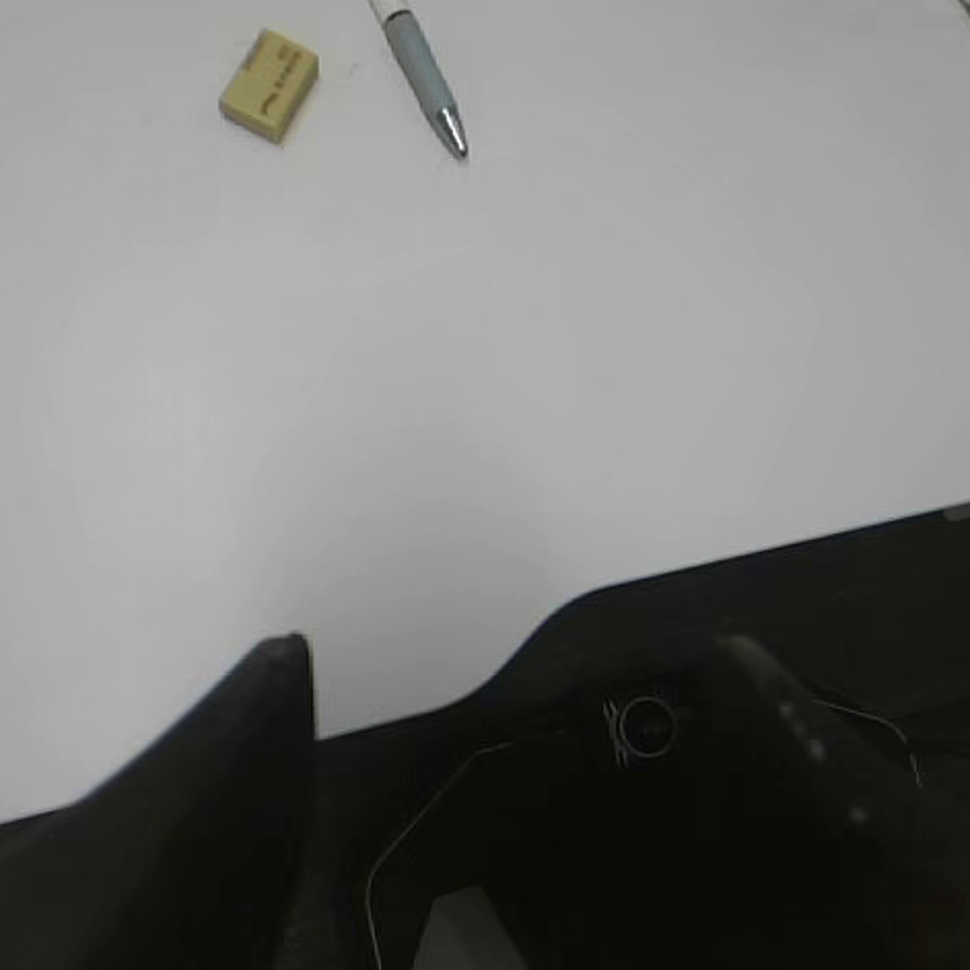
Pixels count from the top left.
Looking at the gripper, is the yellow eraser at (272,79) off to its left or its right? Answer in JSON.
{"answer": "left"}
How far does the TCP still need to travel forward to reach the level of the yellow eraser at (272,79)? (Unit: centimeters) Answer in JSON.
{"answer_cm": 26.1}
